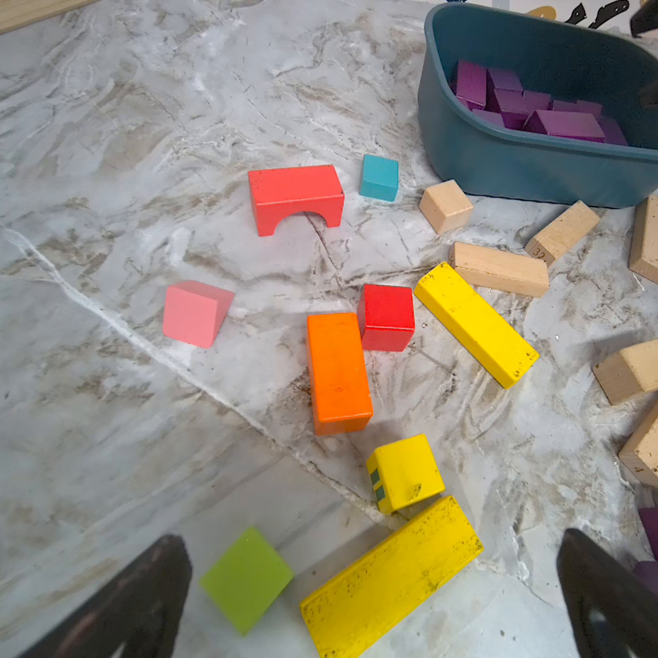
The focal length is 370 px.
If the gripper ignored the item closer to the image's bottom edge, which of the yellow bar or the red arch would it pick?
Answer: The red arch.
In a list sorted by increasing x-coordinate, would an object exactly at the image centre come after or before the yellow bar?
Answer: Before.
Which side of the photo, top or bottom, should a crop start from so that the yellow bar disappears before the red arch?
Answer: Bottom.
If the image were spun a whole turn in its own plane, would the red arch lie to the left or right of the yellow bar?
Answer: Left.
